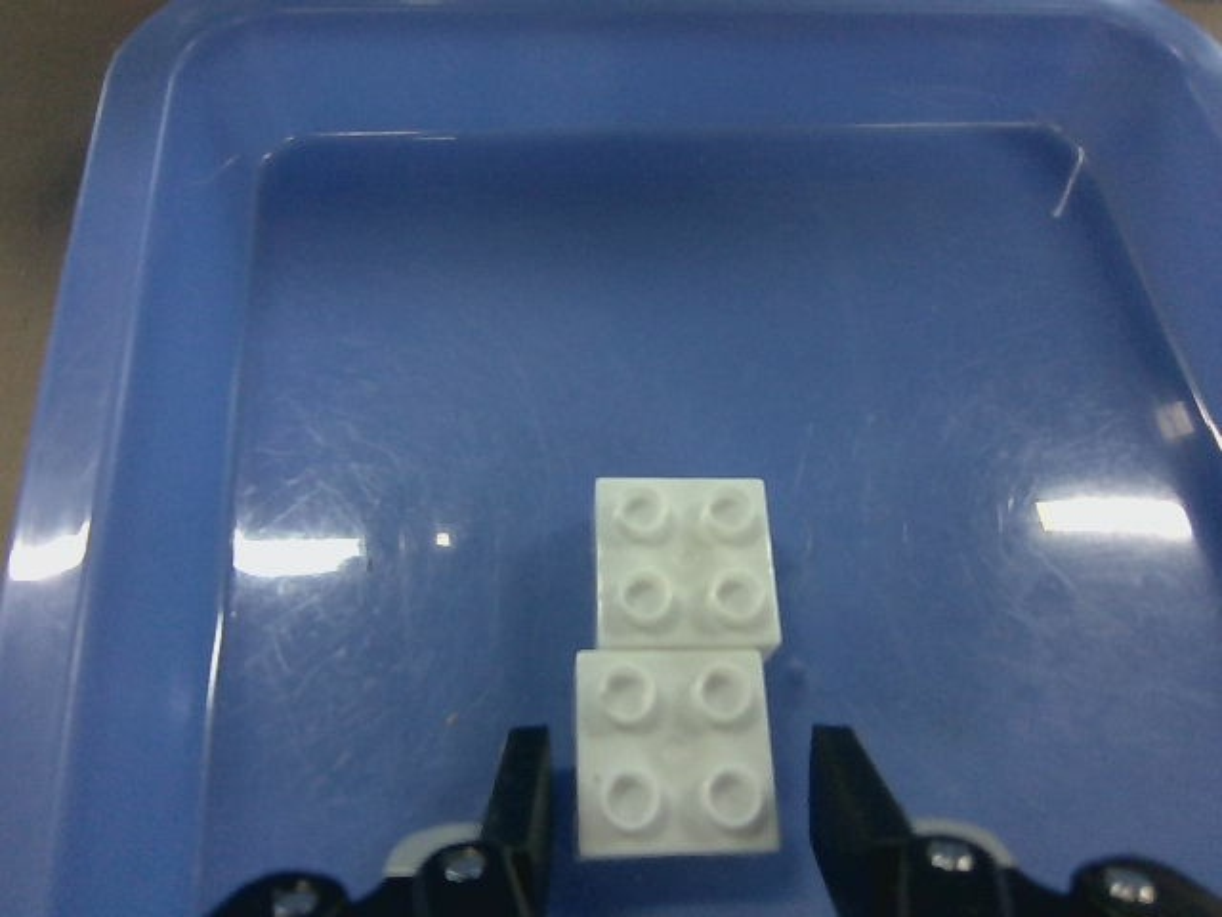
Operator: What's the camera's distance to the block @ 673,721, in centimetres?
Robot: 14.7 centimetres.
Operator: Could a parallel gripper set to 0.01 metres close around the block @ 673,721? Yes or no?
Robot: No.
